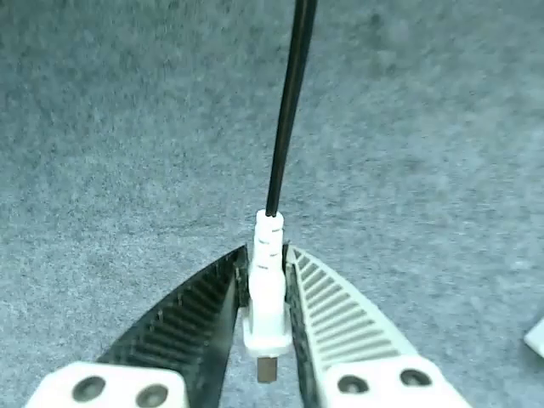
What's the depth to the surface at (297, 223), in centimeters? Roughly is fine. Close to 25 cm.
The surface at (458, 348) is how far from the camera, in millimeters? Close to 249 mm.
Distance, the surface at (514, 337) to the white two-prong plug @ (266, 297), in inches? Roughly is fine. roughly 8 in
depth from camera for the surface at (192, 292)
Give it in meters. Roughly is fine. 0.10 m from the camera.
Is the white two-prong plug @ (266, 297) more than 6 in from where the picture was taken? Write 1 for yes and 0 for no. 0
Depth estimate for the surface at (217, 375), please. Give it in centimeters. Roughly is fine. 9 cm from the camera.
